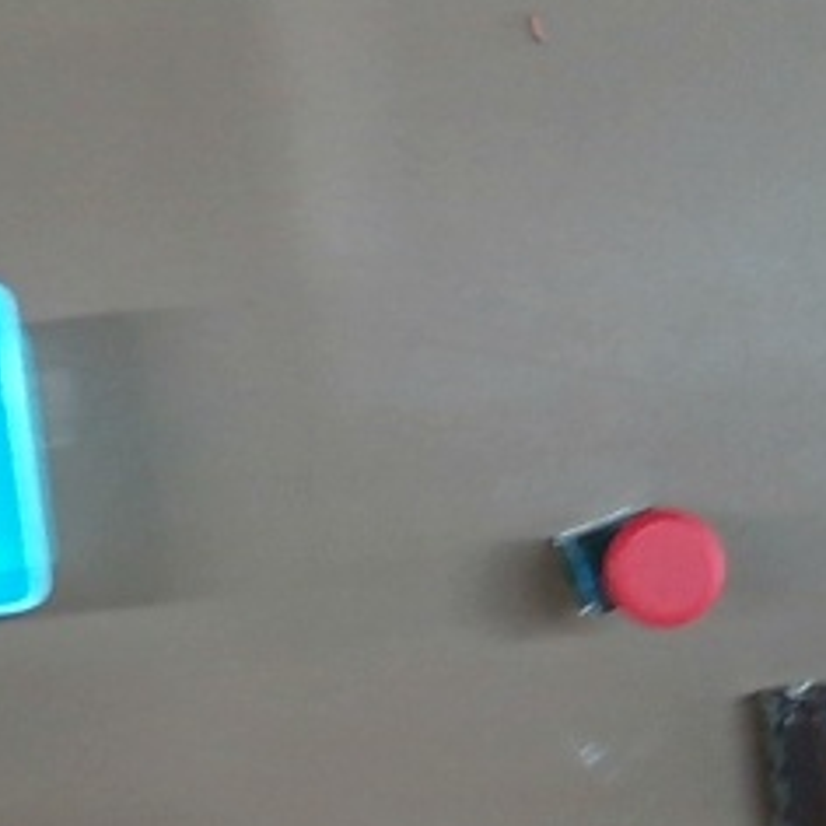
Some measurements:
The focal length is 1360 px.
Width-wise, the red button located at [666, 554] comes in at 39 mm.
